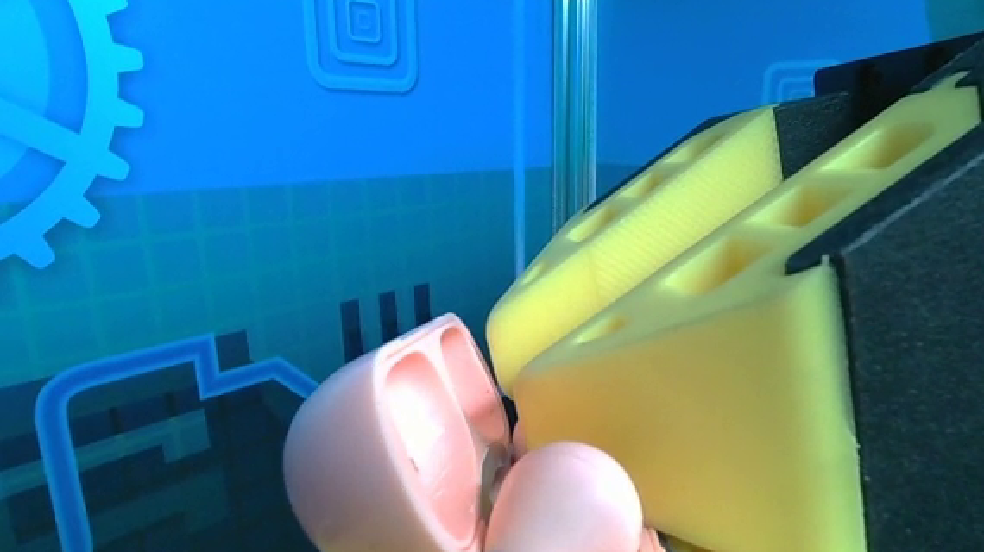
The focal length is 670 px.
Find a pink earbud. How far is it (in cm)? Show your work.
Position in the image: (565, 523)
Edge pixels: (487, 527), (641, 527)
Size in the image = 641 - 487 = 154 px
Actual size ~ 1.5 cm
Distance from the camera = focal length * actual size / size in the image = 670 * 1.5 / 154 = 6.5 cm
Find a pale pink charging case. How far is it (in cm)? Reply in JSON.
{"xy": [385, 449], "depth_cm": 5.8}
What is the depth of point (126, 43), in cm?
43.4
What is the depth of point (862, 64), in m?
0.117
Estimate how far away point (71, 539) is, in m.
0.450
